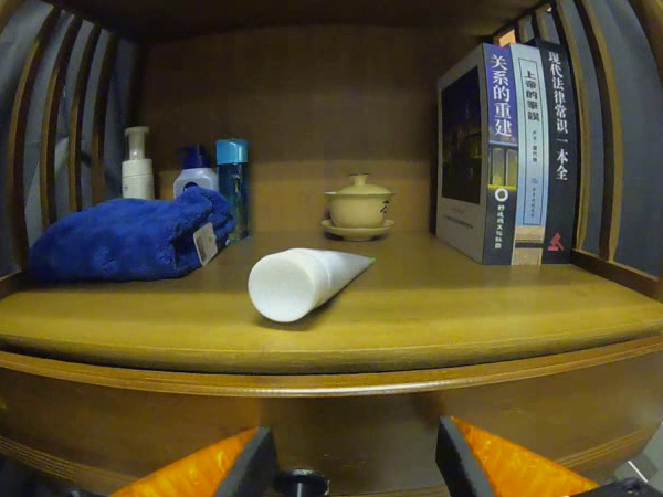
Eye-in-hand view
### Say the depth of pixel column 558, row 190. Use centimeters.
Approximately 29.9 cm.

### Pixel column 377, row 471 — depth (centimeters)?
The depth is 13.7 cm.

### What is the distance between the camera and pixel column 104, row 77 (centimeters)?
Close to 35.8 cm.

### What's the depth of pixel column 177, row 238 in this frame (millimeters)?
Estimated at 282 mm.

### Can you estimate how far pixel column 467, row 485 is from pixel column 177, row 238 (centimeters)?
Roughly 27.9 cm in a straight line.

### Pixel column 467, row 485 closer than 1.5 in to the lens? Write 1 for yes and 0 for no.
0

